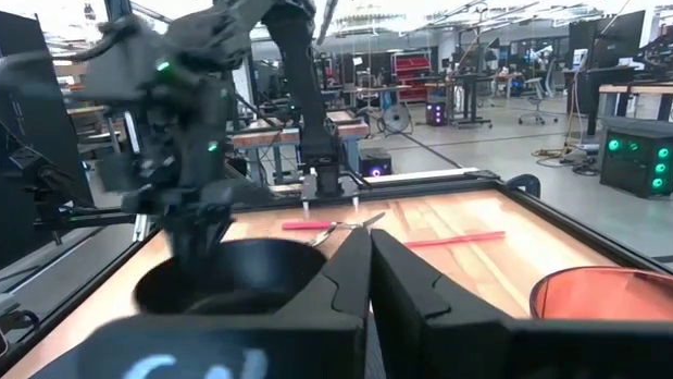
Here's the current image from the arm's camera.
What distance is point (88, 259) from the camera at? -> About 255 cm.
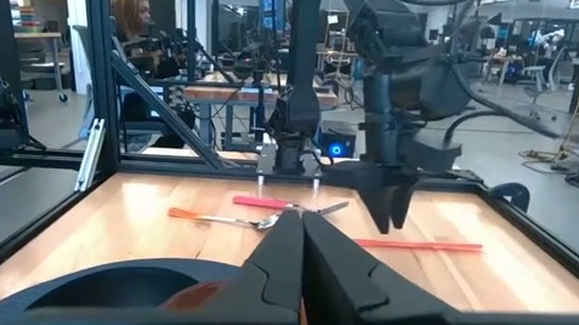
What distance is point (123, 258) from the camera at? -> About 47 cm.
